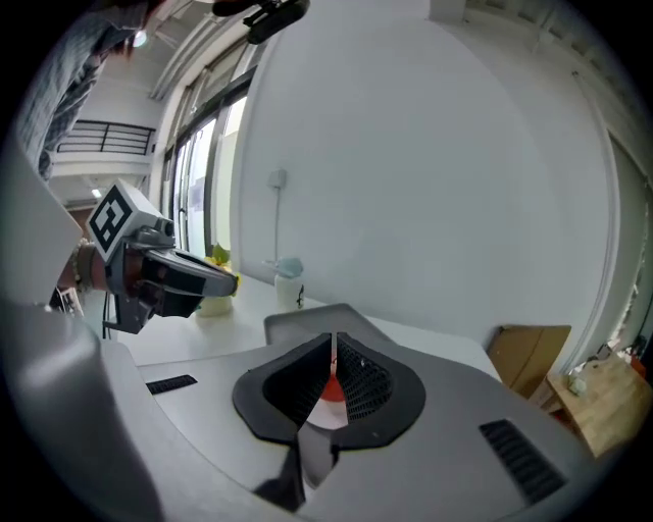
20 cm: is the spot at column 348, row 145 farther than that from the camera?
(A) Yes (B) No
A
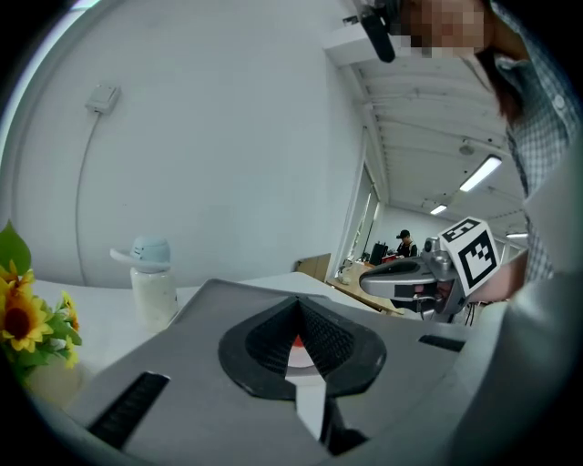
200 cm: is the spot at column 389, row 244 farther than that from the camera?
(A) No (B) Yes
B
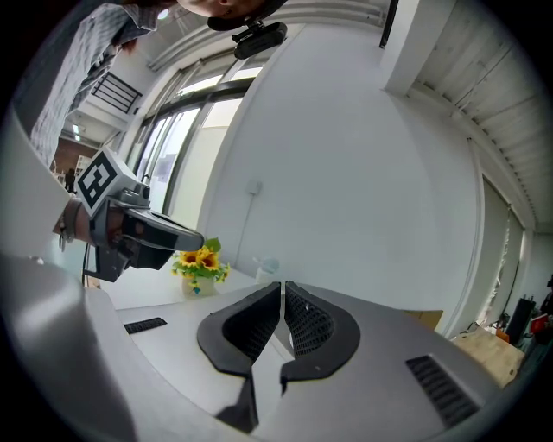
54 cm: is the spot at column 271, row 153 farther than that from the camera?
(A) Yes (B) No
A
